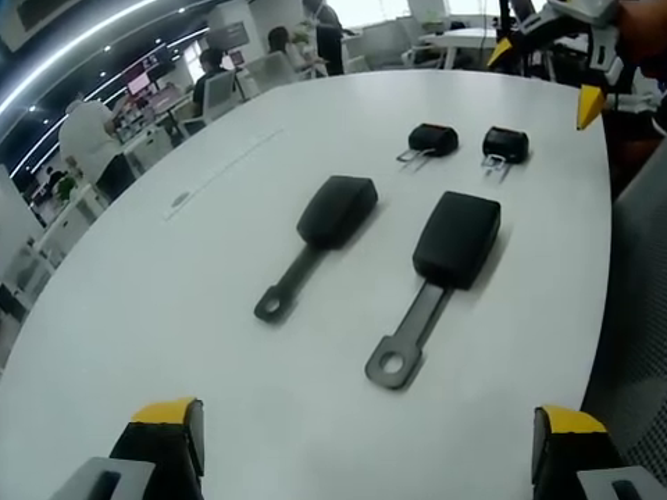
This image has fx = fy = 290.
**What's the front-to-back distance from pixel (207, 353) to pixel (493, 85), relative to the camera? Report lengths in centimeters.**
27.1

**is the camera less than 8.6 centimeters away from pixel (418, 489)
Yes or no?**
No.

**What's the camera's distance to pixel (147, 392)? Report lengths in centimeters.**
19.3

**Guess how far pixel (238, 161) is from the lens. Report lengths in centimeters.**
47.8

**Do you think pixel (424, 240) or pixel (191, 59) is closer to the camera?**
pixel (424, 240)

**Not the pixel distance, the real one: how far is pixel (238, 161) from pixel (207, 353)? Report lengths in centimeters.**
36.2

**Distance between pixel (191, 59) and pixel (424, 240) please
Report lengths in centimeters.**
485.7

